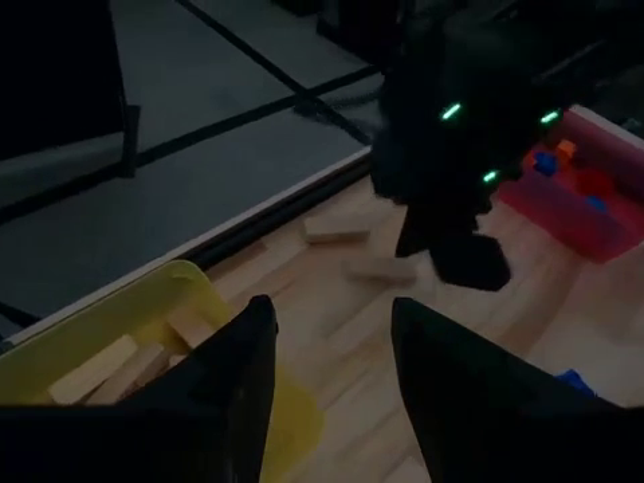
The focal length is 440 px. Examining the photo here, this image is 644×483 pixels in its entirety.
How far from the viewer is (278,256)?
467mm

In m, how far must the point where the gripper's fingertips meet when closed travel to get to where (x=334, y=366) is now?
0.31

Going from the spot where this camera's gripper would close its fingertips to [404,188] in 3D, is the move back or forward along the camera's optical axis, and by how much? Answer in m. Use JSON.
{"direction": "forward", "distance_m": 0.236}

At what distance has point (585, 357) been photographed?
0.47 metres

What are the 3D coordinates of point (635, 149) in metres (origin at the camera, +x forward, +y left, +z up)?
(0.626, -0.436, 0.128)

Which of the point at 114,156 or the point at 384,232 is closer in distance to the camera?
the point at 384,232

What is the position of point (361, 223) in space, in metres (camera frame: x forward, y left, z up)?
(0.515, -0.046, 0.021)

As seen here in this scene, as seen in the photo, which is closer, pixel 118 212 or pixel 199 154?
pixel 118 212

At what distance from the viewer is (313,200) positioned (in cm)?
52.0

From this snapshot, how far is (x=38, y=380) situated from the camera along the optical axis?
0.33 metres

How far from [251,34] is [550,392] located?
2727 mm

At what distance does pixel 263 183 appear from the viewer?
173.4cm

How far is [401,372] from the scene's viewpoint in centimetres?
9.9

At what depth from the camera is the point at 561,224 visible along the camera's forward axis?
1.845 ft

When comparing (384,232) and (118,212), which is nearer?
(384,232)

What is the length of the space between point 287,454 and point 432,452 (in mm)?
292

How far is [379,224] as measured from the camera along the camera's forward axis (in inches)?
20.79

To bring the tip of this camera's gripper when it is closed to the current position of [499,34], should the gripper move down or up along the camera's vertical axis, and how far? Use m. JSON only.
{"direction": "up", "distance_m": 0.144}

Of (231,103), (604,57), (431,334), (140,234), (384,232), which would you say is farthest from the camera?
(231,103)

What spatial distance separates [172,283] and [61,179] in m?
1.46

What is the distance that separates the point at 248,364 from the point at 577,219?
1.894 ft

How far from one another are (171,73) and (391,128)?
207.0cm

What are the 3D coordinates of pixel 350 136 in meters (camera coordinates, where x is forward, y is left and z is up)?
(2.045, -0.131, 0.492)

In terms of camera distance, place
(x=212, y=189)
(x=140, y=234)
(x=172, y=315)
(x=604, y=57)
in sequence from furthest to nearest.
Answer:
(x=212, y=189) → (x=140, y=234) → (x=172, y=315) → (x=604, y=57)

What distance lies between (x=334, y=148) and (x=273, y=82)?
551 mm

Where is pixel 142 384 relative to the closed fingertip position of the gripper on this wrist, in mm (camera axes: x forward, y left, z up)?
(223, 145, -92)

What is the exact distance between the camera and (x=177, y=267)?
1.194ft
